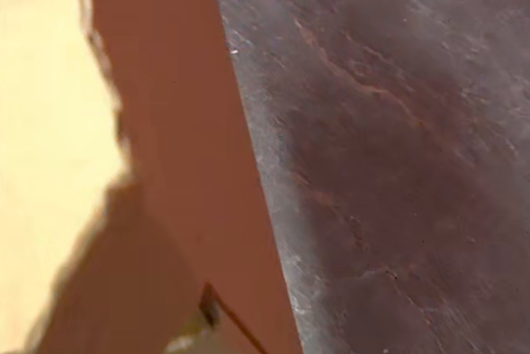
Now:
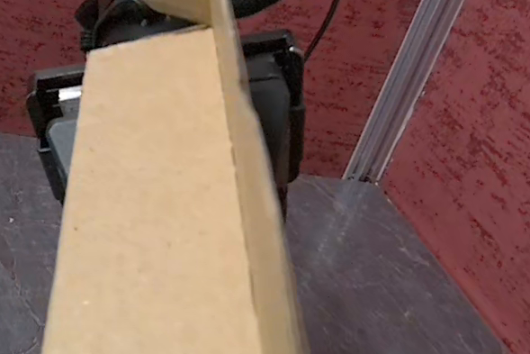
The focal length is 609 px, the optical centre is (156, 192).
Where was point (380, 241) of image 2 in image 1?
out of view
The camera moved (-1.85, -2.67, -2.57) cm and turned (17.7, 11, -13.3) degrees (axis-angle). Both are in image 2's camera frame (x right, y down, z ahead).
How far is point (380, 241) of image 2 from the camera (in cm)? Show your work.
Same point in image 1: out of view, so can't triangulate
Depth ≈ 71.4 cm
